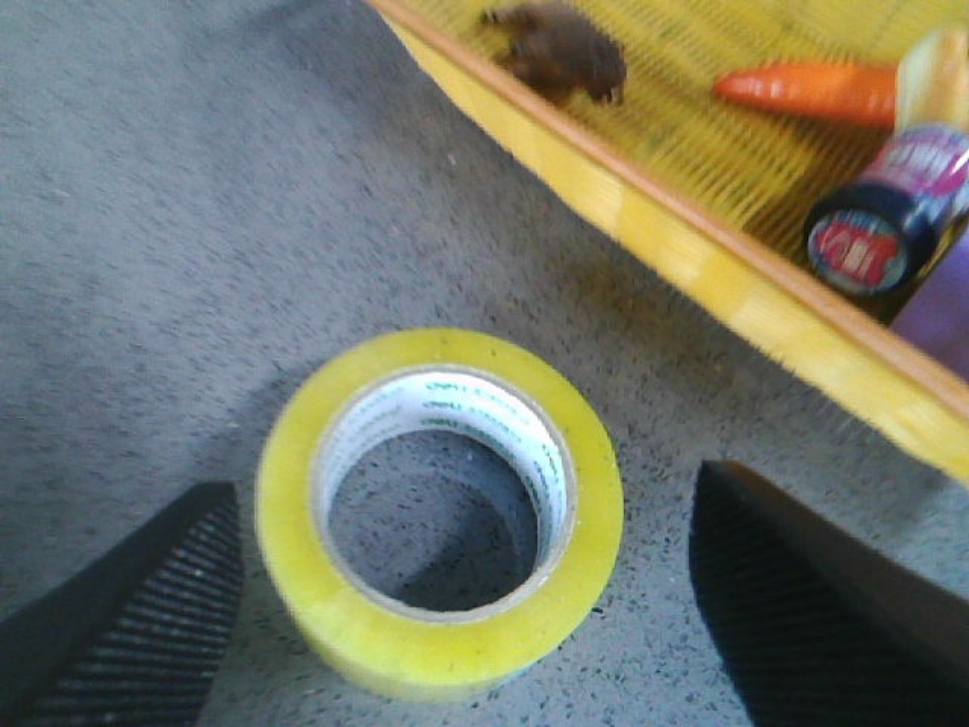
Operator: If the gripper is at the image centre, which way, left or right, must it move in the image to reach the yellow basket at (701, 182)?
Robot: Right
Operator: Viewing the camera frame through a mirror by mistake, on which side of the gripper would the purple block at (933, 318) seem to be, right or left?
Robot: Left
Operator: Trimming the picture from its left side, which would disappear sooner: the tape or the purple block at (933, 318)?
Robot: The tape
